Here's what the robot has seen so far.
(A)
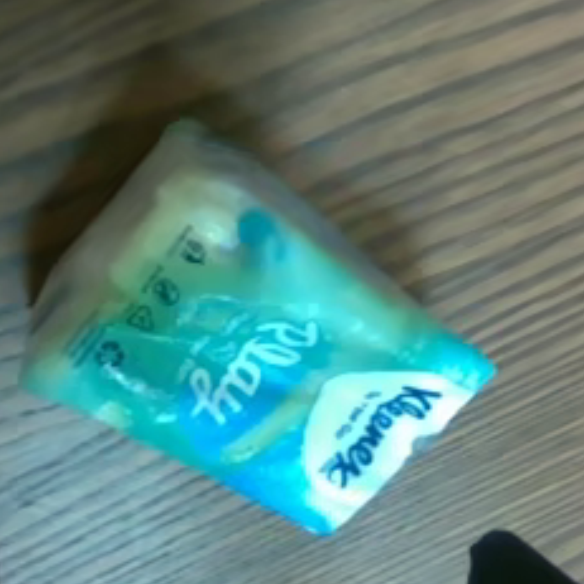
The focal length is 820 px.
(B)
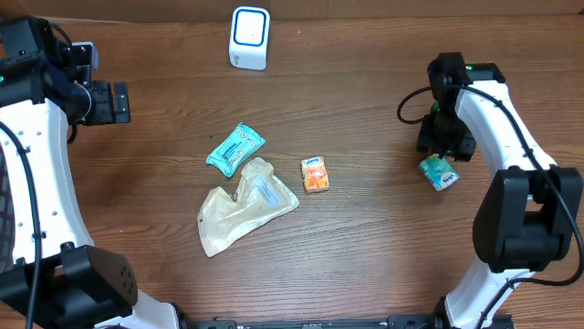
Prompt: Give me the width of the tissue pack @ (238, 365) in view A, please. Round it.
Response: roughly 5 cm

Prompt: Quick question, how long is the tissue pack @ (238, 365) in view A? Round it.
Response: roughly 8 cm

